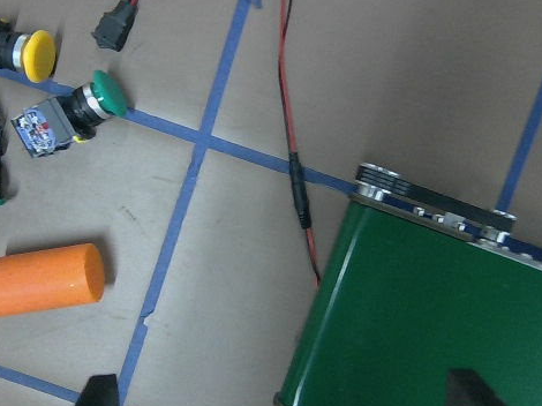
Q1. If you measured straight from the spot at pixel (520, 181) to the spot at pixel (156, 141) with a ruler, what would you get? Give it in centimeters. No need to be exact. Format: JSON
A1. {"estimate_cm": 29}

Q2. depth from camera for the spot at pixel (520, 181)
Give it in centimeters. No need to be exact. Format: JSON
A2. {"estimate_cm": 43}

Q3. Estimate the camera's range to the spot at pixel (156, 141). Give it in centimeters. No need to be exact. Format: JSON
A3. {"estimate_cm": 42}

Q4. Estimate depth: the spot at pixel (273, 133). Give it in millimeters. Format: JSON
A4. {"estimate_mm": 419}

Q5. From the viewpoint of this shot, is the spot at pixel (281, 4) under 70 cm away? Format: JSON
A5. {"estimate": true}

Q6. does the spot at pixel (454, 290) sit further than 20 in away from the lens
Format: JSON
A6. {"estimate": false}

